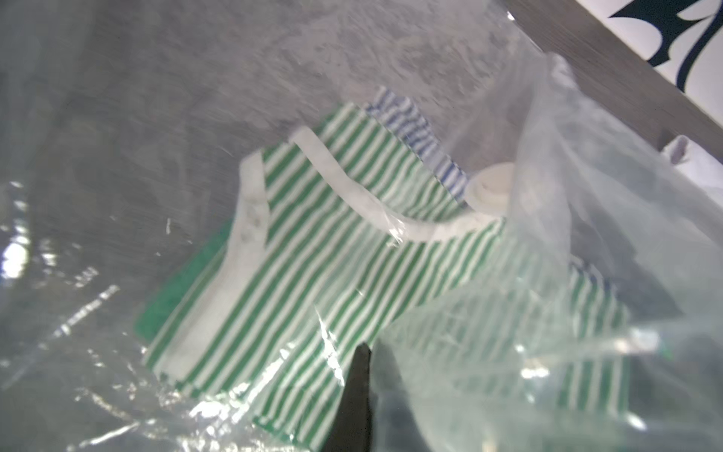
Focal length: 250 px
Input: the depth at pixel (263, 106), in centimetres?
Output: 18.9 centimetres from the camera.
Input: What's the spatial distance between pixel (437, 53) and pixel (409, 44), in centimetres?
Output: Approximately 2.9 centimetres.
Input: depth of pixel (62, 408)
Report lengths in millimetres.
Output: Pixel (62, 408) sits about 146 millimetres away.
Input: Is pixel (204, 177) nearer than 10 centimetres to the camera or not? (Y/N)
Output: N.
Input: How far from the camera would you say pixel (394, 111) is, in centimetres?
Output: Roughly 21.6 centimetres.
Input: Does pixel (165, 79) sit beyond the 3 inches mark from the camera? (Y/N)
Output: Y.
